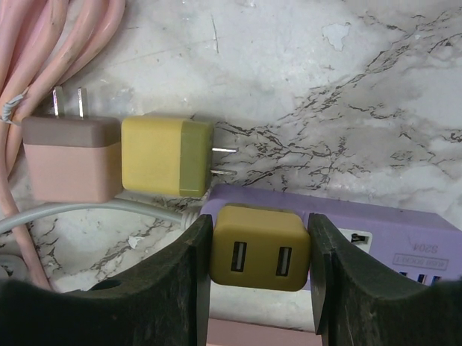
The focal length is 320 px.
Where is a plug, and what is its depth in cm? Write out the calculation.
Location: (168, 149)
Edge pixels: (174, 195), (181, 119)
Apparent size = √((181 − 174)² + (195 − 119)²) = 76 px
Real size ≈ 4.0 cm
Depth = focal length × real size ÷ apparent size = 320 × 4.0 ÷ 76 = 16.8 cm
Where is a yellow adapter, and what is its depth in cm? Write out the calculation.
Location: (260, 246)
Edge pixels: (212, 242), (310, 252)
Apparent size = √((310 − 212)² + (252 − 242)²) = 99 px
Real size ≈ 3.6 cm
Depth = focal length × real size ÷ apparent size = 320 × 3.6 ÷ 99 = 11.6 cm
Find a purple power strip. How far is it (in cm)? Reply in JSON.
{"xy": [410, 238], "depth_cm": 18.6}
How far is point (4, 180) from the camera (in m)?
0.179
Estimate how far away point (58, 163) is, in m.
0.167
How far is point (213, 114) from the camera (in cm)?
19.1
